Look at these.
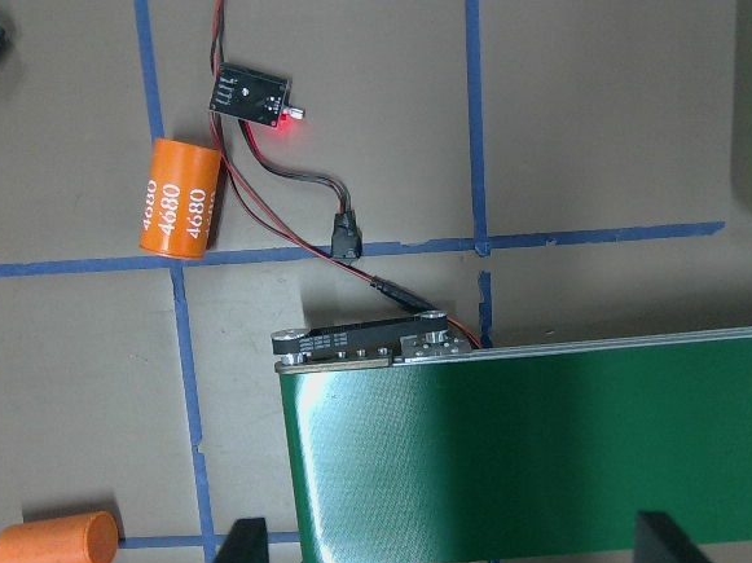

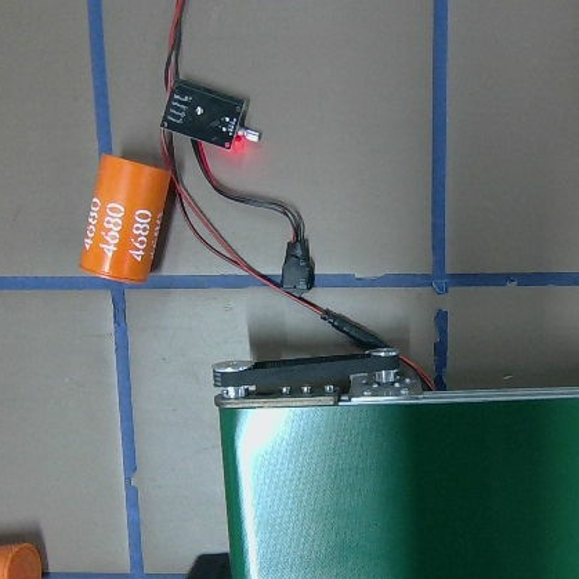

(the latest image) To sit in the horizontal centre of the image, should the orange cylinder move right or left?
Right
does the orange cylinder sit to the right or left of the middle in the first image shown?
Left
